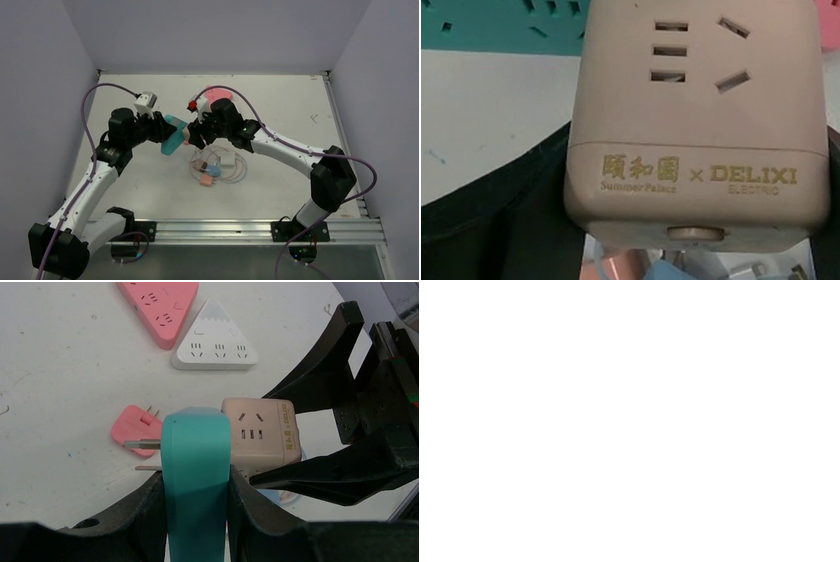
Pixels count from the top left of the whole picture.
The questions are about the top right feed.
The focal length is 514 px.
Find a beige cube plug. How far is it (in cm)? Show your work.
Position in the image: (696, 114)
Edge pixels: (574, 111), (826, 121)
Apparent size = √((826 - 574)² + (121 - 111)²) = 252 px
Physical size ≈ 5.5 cm
Depth = focal length · physical size / apparent size = 514 · 5.5 / 252 = 11.2 cm
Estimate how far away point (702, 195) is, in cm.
10.1
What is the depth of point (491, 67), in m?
0.328
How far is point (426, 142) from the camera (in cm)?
32.7
